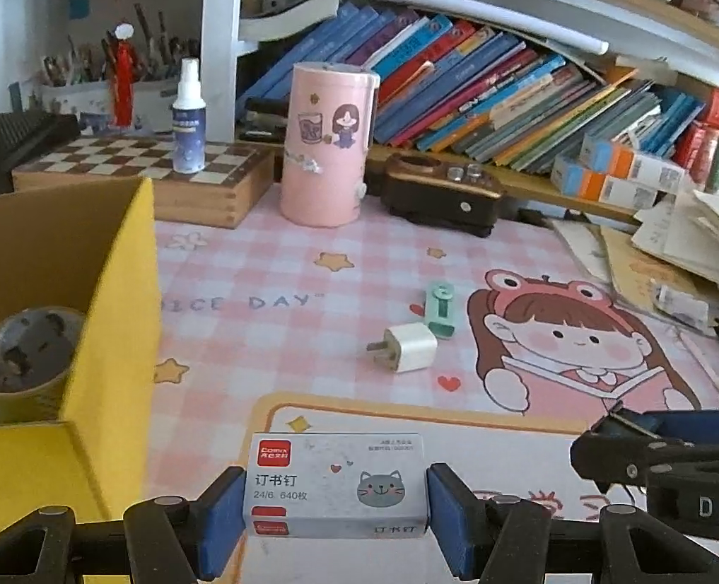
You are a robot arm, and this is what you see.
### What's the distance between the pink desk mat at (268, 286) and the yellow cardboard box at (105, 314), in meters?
0.237 meters.

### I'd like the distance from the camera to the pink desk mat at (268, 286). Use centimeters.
42.8 centimeters.

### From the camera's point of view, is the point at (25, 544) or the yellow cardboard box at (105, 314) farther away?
The yellow cardboard box at (105, 314).

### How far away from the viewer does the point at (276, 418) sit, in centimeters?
30.5 centimeters.

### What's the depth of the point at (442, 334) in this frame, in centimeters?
39.5 centimeters.

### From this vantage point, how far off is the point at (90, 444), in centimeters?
15.0 centimeters.

